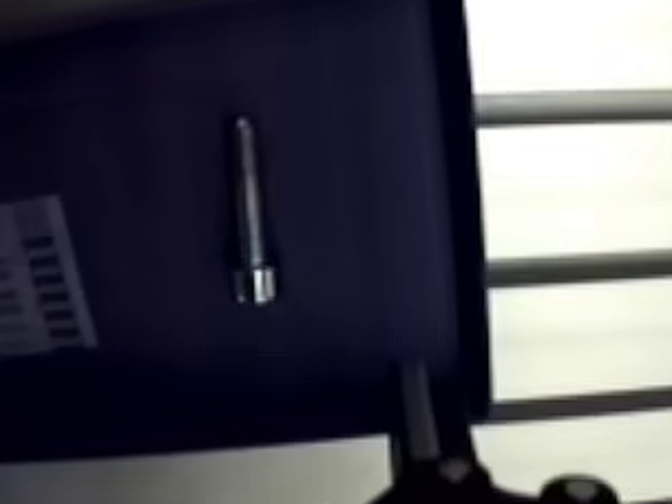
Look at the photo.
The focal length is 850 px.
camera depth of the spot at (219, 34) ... 217 millimetres
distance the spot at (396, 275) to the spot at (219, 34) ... 84 millimetres
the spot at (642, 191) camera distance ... 238 millimetres
